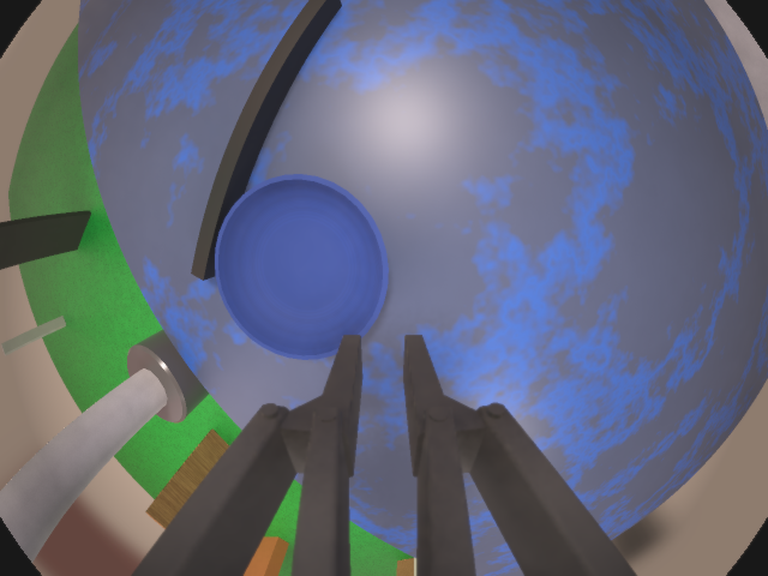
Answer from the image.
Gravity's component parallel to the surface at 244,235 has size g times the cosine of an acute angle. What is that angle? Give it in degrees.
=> 46
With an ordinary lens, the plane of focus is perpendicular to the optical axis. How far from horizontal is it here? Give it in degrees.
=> 15
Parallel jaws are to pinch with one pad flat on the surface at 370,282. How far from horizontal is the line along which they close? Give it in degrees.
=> 44
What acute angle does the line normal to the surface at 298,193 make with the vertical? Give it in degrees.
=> 47
